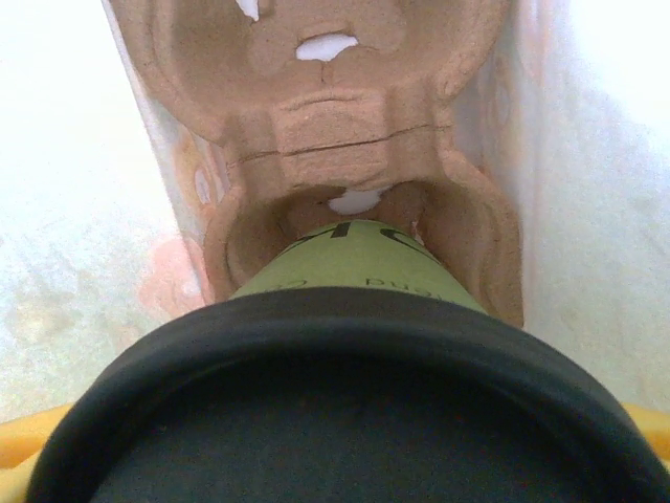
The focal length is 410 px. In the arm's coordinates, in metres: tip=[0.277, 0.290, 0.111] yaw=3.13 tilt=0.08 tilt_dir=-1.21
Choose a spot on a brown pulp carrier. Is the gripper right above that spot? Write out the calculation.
Brown pulp carrier: pixel (345, 126)
Going straight down, the gripper lands at: (341, 249)
Error right in the picture ≈ 0.002 m
Error up in the picture ≈ 0.055 m
Picture right, in the arm's axes = (cos(yaw), sin(yaw)) = (cos(3.13), sin(3.13)) = (-1.000, 0.012)
Picture up, in the arm's axes = (-sin(yaw), cos(yaw)) = (-0.012, -1.000)
Move = error right × picture right + error up × picture up = 0.002 × (-1.000, 0.012) + 0.055 × (-0.012, -1.000) = (-0.003, -0.055) m
New position = tip + move = (0.277, 0.290) + (-0.003, -0.055) = (0.274, 0.235) m
Length of the move = √((-0.003)² + (-0.055)²) = 0.055 m
Lined up (within 0.02 m)? 0.055 ≥ 0.02, so no
